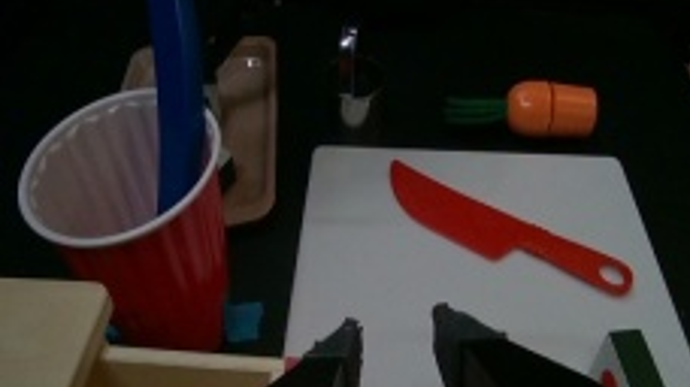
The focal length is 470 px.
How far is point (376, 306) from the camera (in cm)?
30.5
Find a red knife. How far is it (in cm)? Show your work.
Location: (500, 222)
Opposite edges: (394, 188), (626, 292)
Size in pixels = √((626 - 394)² + (292 - 188)²) = 254 px
Physical size ≈ 17.1 cm
Distance = focal length · physical size / size in pixels = 470 · 17.1 / 254 = 31.6 cm
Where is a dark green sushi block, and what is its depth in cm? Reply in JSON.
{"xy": [637, 367], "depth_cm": 24.3}
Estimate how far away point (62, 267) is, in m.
0.32
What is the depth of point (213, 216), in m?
0.24
